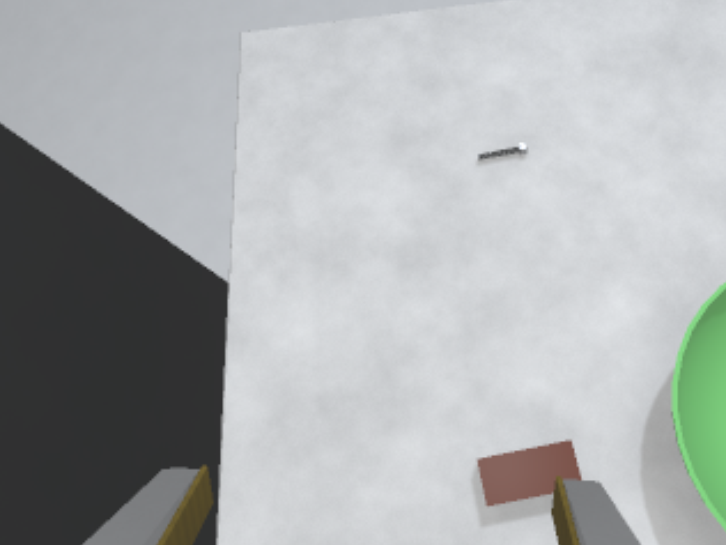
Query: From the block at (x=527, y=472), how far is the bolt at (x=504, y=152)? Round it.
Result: Approximately 9 in.
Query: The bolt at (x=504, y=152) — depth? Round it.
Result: Approximately 17 in.
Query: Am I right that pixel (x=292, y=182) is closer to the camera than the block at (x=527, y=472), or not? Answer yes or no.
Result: no
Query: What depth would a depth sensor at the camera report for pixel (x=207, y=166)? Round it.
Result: Depth: 55 in.
